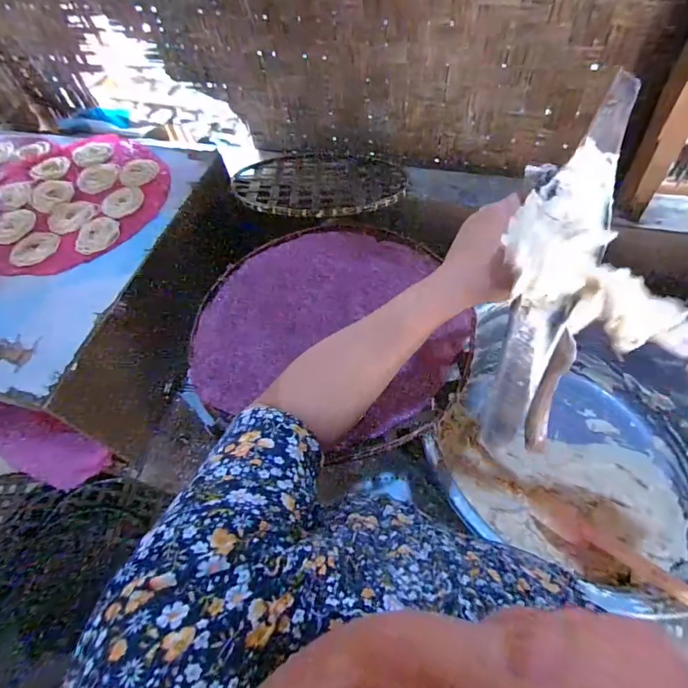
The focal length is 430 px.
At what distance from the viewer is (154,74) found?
119.0cm

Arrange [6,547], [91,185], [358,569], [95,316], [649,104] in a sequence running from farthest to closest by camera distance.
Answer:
[6,547]
[91,185]
[649,104]
[95,316]
[358,569]

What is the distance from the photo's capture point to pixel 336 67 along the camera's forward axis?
831 millimetres

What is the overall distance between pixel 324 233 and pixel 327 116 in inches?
15.44

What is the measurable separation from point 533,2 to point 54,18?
99.2cm

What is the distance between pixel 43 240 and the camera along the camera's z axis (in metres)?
0.693

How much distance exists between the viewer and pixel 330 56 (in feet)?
2.673

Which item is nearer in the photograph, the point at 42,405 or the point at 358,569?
the point at 358,569

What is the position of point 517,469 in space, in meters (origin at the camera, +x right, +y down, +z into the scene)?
(0.245, 0.177, 0.605)

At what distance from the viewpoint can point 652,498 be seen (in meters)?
0.555

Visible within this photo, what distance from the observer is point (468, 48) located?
70.8 centimetres

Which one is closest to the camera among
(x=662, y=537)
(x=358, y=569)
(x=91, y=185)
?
(x=358, y=569)

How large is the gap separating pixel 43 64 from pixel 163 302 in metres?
0.801

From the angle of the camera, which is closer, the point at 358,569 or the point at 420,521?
the point at 358,569

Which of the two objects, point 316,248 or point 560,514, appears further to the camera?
point 316,248

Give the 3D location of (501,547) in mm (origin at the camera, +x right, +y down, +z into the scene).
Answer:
(140, 181, 382)

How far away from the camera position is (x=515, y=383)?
272 mm

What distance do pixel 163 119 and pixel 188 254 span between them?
631mm

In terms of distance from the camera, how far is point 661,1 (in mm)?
589

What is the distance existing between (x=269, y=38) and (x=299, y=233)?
42.6 centimetres

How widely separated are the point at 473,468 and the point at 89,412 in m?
0.561

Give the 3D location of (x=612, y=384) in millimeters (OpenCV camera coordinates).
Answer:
(441, 67, 706)

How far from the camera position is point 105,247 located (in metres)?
0.678
